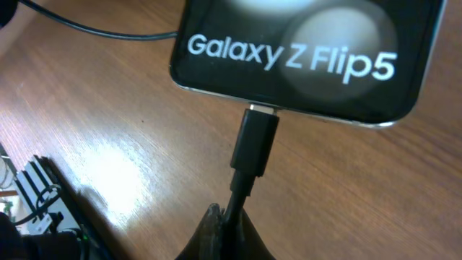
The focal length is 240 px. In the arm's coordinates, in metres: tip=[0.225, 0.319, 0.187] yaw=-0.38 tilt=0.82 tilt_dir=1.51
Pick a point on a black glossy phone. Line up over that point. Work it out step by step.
Black glossy phone: at (325, 58)
Spot straight below the gripper: (283, 213)
Offset right in the image ≈ 0.040 m
Offset up in the image ≈ 0.041 m
Image right, in the arm's axes = (cos(yaw), sin(yaw)) = (cos(-0.38), sin(-0.38)) = (0.929, -0.371)
Image up, in the arm's axes = (-sin(yaw), cos(yaw)) = (0.371, 0.929)
Move = offset right × image right + offset up × image up = 0.040 × (0.929, -0.371) + 0.041 × (0.371, 0.929) = (0.052, 0.023) m
Goal = tip + move = (0.225, 0.319) + (0.052, 0.023) = (0.277, 0.342) m
Length of the move = √(0.052² + 0.023²) = 0.057 m
Lined up before moving (within 0.02 m)? 0.057 ≥ 0.02, so no
